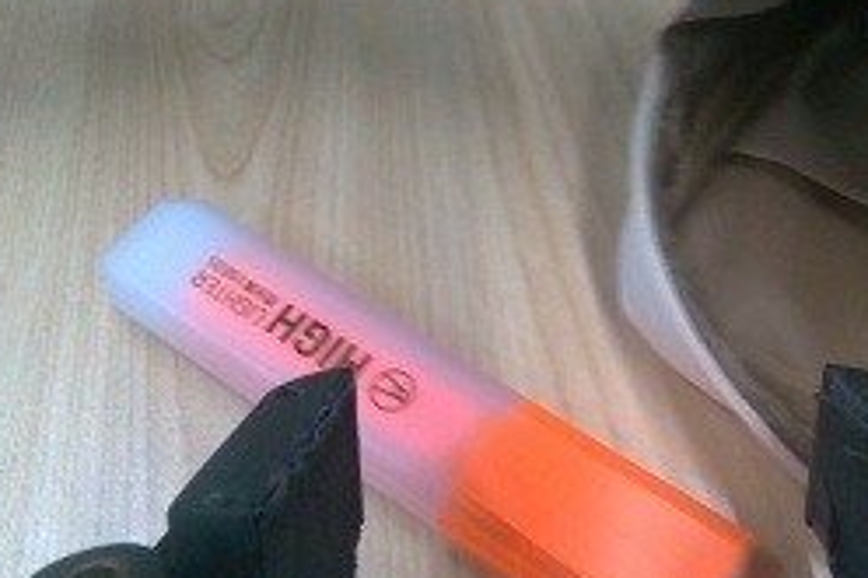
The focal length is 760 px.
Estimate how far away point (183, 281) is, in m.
0.132
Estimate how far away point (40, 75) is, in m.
0.180
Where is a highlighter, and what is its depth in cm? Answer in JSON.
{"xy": [600, 541], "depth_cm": 10.7}
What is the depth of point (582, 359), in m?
0.132
